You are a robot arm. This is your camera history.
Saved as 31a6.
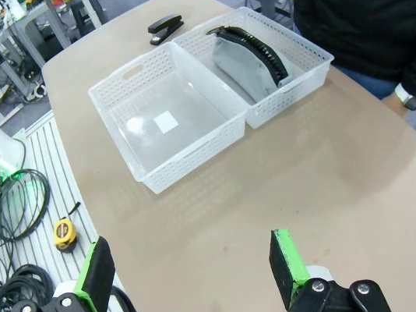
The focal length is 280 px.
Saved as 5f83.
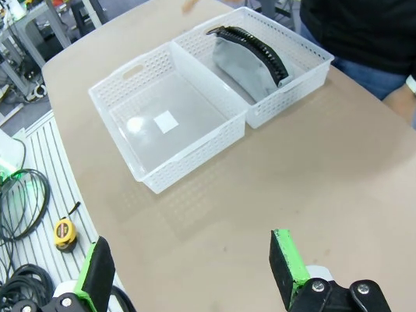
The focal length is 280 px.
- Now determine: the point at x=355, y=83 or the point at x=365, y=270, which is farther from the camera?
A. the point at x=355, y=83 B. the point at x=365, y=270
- A
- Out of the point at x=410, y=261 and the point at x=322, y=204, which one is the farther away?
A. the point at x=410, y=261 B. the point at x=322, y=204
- B
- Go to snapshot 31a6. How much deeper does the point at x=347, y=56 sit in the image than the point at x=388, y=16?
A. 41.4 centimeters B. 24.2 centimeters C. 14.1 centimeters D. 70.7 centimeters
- C
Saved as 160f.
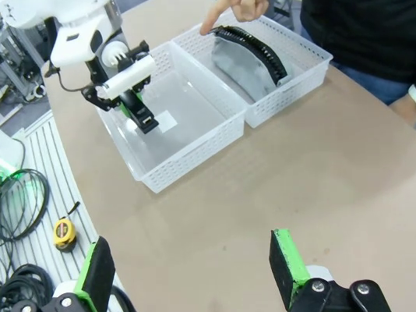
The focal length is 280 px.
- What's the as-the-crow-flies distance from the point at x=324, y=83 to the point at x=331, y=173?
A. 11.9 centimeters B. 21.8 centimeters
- B
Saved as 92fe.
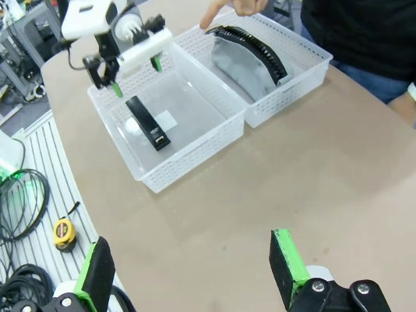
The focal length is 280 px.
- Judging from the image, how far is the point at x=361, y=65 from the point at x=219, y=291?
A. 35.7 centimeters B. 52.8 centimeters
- B
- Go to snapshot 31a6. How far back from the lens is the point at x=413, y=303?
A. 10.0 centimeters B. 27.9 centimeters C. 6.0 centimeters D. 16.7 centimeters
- B
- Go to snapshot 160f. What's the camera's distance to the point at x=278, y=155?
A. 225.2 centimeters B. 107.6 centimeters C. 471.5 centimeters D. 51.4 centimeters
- D
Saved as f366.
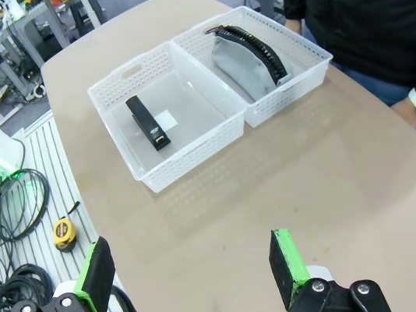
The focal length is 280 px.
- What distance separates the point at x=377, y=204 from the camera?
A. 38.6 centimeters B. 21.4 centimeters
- A
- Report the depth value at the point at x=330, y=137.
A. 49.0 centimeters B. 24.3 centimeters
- A
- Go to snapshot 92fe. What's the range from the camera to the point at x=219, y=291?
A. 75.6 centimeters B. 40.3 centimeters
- B
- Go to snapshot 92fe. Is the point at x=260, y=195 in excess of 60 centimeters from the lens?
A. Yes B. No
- B
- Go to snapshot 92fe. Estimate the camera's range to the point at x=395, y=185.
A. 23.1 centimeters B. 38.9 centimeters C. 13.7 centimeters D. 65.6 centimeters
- B
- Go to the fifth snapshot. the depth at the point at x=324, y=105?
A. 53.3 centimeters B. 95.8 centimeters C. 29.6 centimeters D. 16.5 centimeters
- A
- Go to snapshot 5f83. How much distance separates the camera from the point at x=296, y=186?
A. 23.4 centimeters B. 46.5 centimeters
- B
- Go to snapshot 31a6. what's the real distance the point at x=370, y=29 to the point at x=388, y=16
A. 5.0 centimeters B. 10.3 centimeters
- A
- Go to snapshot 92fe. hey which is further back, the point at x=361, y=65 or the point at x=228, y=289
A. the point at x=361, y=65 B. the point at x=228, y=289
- A
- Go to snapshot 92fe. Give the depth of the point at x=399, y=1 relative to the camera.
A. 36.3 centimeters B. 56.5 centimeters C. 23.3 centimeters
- A
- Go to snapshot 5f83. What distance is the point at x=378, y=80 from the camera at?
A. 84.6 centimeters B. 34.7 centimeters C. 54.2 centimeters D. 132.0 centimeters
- C
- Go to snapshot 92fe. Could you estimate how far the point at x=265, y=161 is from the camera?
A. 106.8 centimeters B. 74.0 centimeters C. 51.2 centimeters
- C
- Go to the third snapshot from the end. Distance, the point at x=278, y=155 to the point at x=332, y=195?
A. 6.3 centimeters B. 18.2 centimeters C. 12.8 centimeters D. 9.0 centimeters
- C
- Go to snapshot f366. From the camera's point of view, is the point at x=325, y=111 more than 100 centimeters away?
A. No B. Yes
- A
